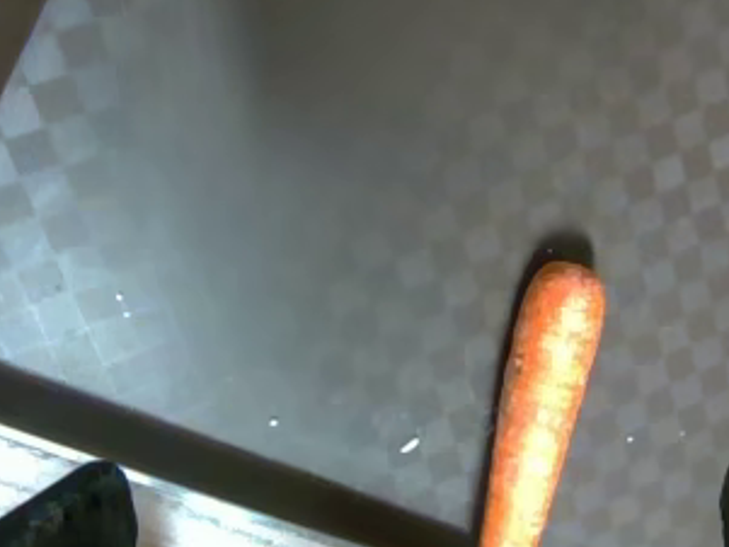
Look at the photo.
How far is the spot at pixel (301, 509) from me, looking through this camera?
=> Around 0.280 meters.
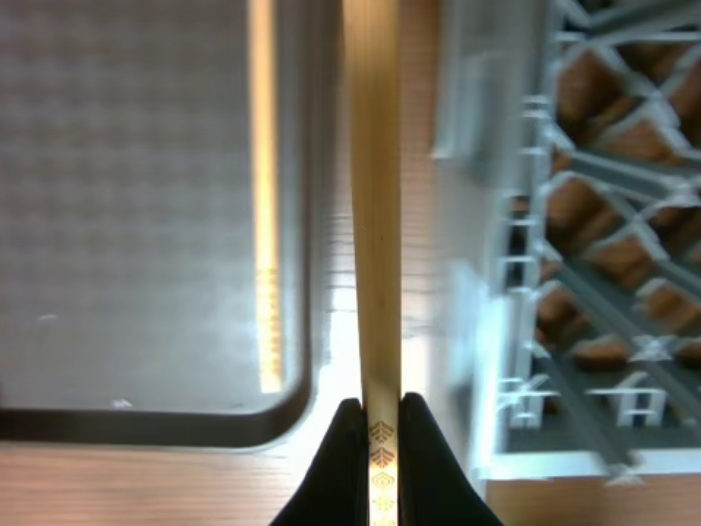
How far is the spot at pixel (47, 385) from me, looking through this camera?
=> Around 0.275 meters.
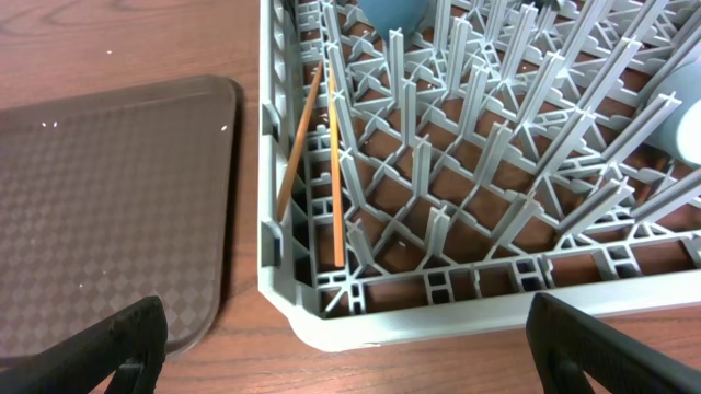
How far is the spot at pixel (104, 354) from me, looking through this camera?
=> Around 0.071 meters.
